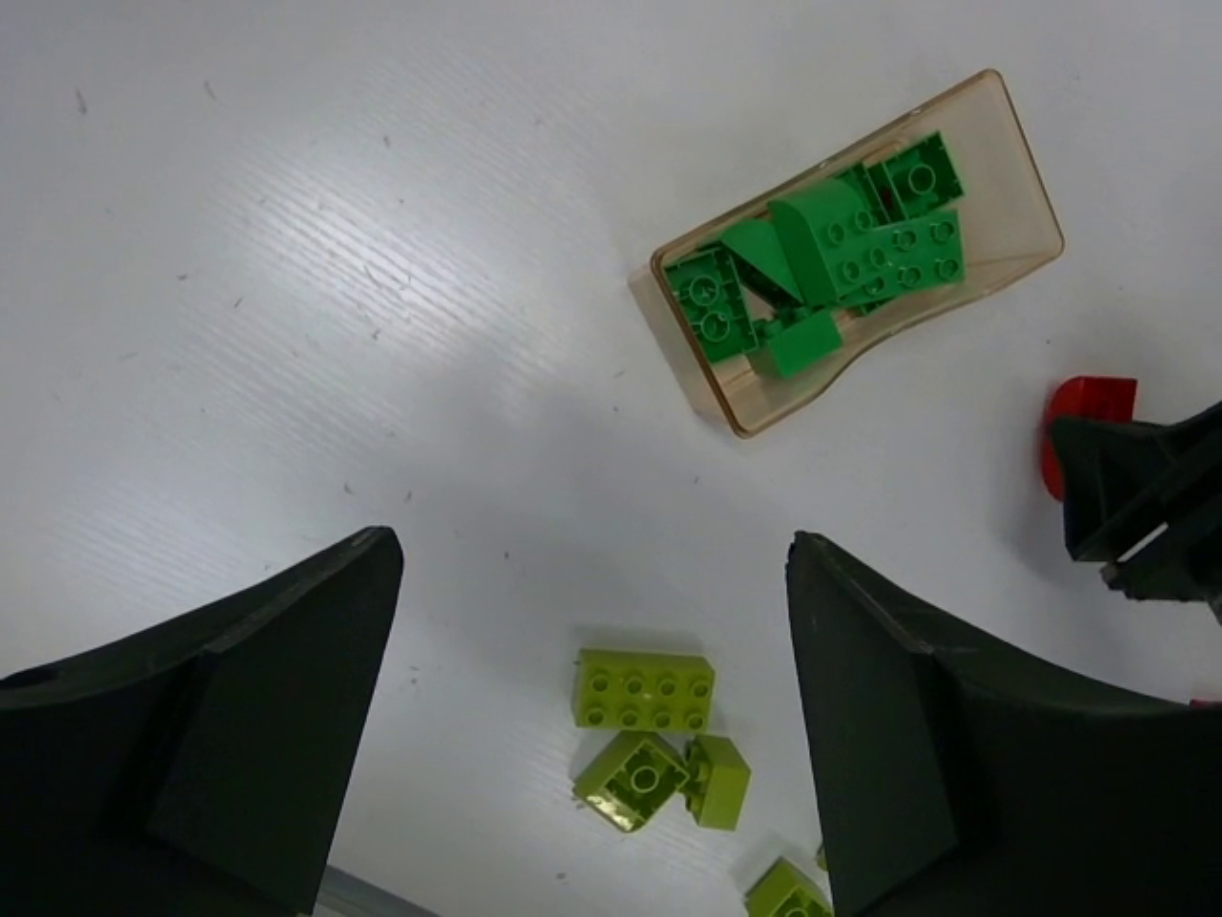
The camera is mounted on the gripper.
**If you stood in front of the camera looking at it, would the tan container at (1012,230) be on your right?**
No.

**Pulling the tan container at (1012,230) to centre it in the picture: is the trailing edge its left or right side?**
Right.

